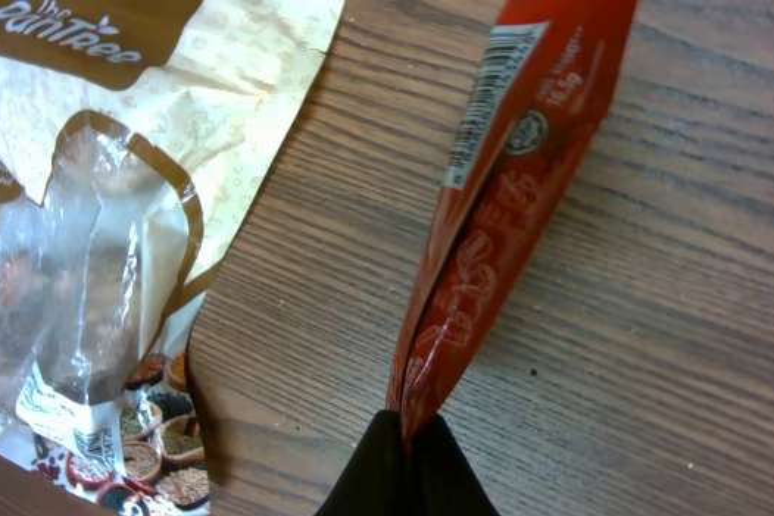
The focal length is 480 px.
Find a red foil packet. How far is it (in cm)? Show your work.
Position in the image: (545, 87)
Edge pixels: (442, 193), (543, 227)
Span in the image = √((543 − 442)² + (227 − 193)²) = 107 px
Physical span ≈ 1.8 cm
Distance = focal length × physical span / span in the image = 480 × 1.8 / 107 = 8.1 cm
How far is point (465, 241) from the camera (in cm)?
7.7
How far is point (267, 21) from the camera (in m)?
0.141
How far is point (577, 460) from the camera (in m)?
0.152
